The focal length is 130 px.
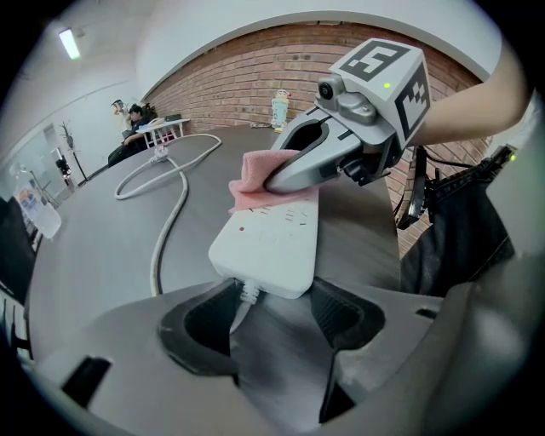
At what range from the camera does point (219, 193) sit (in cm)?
19.2

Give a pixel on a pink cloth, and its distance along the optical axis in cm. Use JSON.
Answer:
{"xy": [253, 184], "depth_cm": 12.6}

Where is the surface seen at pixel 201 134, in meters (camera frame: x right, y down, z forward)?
(-0.327, -0.371, 0.481)

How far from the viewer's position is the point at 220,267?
0.304 ft

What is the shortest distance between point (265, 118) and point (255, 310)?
1.052 meters

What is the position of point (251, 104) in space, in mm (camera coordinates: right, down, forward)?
(-165, -840, 782)

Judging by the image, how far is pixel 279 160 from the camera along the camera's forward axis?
122 millimetres

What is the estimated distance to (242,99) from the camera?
2.600 ft

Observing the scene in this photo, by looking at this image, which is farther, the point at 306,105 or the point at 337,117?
the point at 306,105

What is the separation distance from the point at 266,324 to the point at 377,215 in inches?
9.26

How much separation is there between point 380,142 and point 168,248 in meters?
0.226

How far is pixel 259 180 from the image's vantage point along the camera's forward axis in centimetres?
12.7

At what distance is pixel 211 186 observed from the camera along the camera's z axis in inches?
8.02

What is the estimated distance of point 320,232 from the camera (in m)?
0.156

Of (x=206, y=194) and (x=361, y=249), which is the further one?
(x=206, y=194)

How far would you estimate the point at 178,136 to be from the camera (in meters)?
1.411

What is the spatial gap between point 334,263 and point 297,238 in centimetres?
5.6
